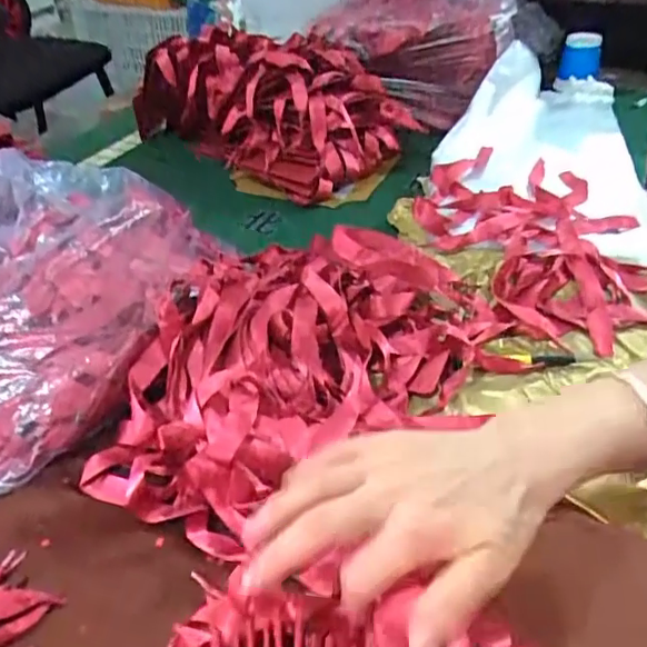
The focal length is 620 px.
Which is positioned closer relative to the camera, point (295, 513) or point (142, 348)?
point (295, 513)

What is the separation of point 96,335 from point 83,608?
21.5 cm

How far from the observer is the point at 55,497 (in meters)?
0.479

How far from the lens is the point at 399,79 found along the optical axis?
0.936m

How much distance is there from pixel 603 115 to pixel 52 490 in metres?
0.948

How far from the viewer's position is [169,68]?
3.037 feet

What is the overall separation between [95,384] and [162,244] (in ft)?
0.560

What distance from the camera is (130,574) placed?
0.434 metres

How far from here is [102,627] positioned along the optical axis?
0.405m

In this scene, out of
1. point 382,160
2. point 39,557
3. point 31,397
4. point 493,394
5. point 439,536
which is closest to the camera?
point 439,536

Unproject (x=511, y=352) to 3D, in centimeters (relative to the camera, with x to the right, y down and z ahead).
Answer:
(17.7, 2.8, 58.4)

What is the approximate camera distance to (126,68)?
247.2 cm

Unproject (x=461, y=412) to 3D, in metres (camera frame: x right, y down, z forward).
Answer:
(0.119, 0.077, 0.532)

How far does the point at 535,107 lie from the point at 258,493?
2.799 ft

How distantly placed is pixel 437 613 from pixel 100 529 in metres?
0.300

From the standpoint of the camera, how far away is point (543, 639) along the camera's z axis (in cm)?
39.2

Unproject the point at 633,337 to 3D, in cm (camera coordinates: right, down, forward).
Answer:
(29.3, 1.3, 58.7)

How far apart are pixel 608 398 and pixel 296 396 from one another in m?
0.233

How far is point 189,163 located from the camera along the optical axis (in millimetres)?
1032

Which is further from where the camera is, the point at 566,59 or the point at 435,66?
the point at 566,59

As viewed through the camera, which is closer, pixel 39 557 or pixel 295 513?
pixel 295 513

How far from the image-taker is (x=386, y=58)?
0.929m

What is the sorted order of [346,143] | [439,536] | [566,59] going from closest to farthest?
[439,536], [346,143], [566,59]
